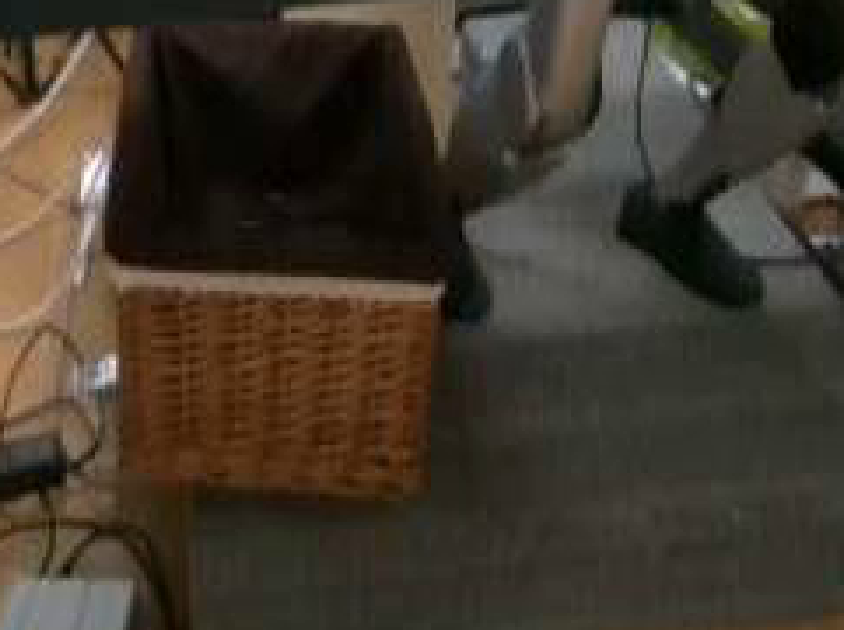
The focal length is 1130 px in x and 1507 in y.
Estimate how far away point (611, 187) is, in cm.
154.4
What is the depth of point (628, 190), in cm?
146.6
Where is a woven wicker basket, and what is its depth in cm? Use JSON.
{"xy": [267, 383], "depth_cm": 106.1}
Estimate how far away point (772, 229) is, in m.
1.450
